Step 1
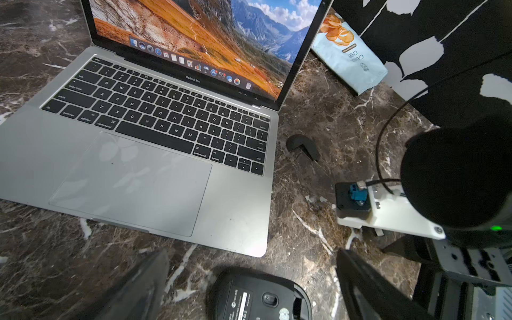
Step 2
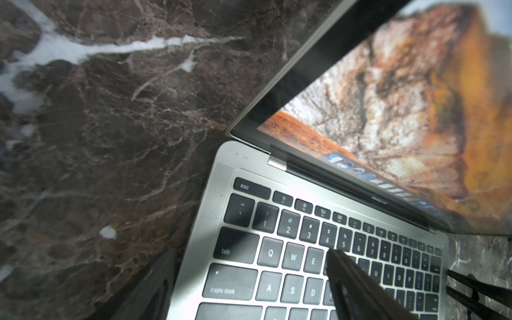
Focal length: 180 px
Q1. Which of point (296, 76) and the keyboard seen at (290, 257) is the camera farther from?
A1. keyboard seen at (290, 257)

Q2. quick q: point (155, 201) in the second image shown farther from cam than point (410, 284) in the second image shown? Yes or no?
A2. no

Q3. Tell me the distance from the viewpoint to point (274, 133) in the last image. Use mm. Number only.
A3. 93

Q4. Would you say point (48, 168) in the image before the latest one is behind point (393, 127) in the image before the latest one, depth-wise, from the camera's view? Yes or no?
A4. no

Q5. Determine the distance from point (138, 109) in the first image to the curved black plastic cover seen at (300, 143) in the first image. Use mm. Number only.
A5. 244

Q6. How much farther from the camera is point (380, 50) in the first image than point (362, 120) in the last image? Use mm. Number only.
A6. 472

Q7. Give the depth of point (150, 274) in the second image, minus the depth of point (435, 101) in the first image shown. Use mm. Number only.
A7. -433

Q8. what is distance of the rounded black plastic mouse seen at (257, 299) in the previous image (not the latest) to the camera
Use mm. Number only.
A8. 163

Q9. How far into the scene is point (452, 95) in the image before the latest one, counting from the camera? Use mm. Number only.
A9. 478

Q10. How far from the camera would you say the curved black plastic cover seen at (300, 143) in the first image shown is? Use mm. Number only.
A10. 299

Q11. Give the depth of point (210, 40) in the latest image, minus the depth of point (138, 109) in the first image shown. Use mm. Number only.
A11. -126

